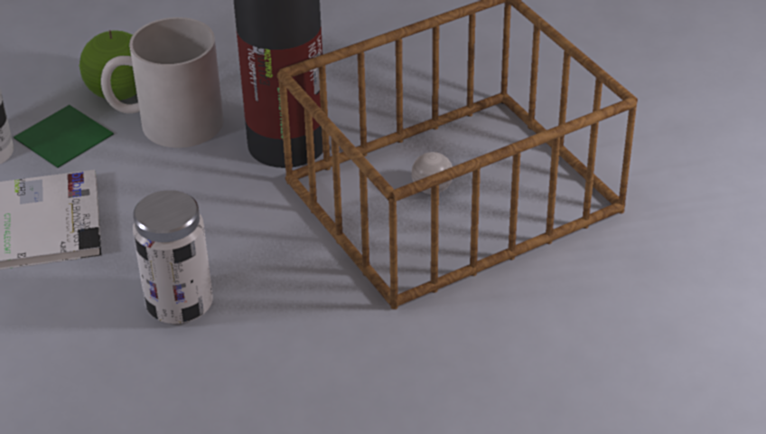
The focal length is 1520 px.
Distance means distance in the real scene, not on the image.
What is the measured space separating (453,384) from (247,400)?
0.189 meters

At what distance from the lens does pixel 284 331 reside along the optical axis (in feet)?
4.769

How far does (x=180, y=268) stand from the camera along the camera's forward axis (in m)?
1.411

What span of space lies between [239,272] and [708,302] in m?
0.462

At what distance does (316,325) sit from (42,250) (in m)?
0.296

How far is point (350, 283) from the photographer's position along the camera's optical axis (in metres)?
1.502

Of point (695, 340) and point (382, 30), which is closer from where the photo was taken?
point (695, 340)

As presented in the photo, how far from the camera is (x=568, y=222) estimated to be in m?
1.546

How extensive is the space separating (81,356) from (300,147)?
34.3 cm

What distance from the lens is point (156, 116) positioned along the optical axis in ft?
5.396

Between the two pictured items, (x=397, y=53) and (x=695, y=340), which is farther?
(x=397, y=53)

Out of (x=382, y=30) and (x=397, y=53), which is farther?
(x=382, y=30)

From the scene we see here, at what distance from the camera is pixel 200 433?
136.0 cm

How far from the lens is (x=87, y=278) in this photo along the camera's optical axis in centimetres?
151.4

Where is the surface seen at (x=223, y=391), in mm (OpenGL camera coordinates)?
(-147, -160, -1397)

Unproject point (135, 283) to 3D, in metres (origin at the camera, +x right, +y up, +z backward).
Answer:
(-0.246, -0.066, -1.507)

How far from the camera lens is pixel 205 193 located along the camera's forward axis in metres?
1.608
